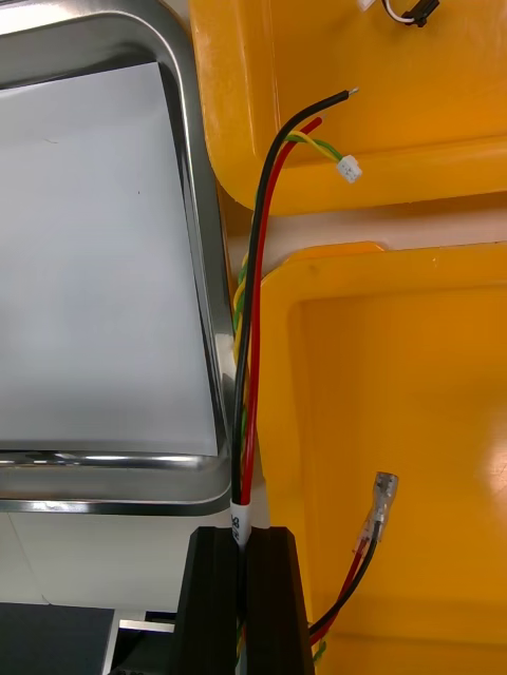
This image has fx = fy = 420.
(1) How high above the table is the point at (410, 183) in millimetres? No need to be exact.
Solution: 67 millimeters
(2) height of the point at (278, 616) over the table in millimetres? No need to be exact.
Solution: 159 millimeters
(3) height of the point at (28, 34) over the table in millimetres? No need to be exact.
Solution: 28 millimeters
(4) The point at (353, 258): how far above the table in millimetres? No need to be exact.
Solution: 66 millimeters
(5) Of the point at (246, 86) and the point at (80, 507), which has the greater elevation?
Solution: the point at (246, 86)
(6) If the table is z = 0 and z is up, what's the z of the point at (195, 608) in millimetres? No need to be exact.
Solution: 160 millimeters
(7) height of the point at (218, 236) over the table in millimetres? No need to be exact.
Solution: 27 millimeters
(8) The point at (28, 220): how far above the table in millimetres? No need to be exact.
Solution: 0 millimeters
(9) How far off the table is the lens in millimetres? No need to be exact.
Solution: 214 millimeters
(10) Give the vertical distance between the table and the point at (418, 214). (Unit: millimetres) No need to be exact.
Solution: 0 millimeters
